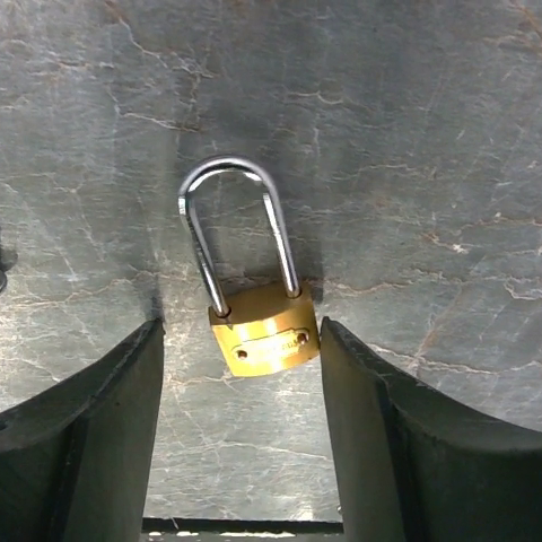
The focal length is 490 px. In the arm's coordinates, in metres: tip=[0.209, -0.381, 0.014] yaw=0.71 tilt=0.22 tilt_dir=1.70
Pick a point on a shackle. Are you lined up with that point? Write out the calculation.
Shackle: pixel (218, 164)
Where the gripper would land: (241, 333)
Offset right in the picture: about -0.005 m
Offset up in the picture: about 0.054 m
Picture right, in the arm's axes = (cos(yaw), sin(yaw)) = (cos(0.71), sin(0.71)) = (0.758, 0.652)
Picture up, in the arm's axes = (-sin(yaw), cos(yaw)) = (-0.652, 0.758)
Move = offset right * picture right + offset up * picture up = -0.005 * (0.758, 0.652) + 0.054 * (-0.652, 0.758) = (-0.039, 0.038) m
New position = tip + move = (0.209, -0.381) + (-0.039, 0.038) = (0.170, -0.343) m
Distance to move = sqrt((-0.039)^2 + 0.038^2) = 0.054 m
Lined up (within 0.02 m)? 0.054 >= 0.02, so no
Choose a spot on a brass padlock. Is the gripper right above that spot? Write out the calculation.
Brass padlock: pixel (265, 318)
Where the gripper would land: (241, 333)
Offset right in the picture: about 0.006 m
Offset up in the picture: about 0.012 m
Picture right, in the arm's axes = (cos(yaw), sin(yaw)) = (cos(0.71), sin(0.71)) = (0.758, 0.652)
Picture up, in the arm's axes = (-sin(yaw), cos(yaw)) = (-0.652, 0.758)
Move = offset right * picture right + offset up * picture up = 0.006 * (0.758, 0.652) + 0.012 * (-0.652, 0.758) = (-0.003, 0.013) m
New position = tip + move = (0.209, -0.381) + (-0.003, 0.013) = (0.206, -0.368) m
Distance to move = sqrt((-0.003)^2 + 0.013^2) = 0.013 m
Lined up (within 0.02 m)? 0.013 < 0.02, so yes
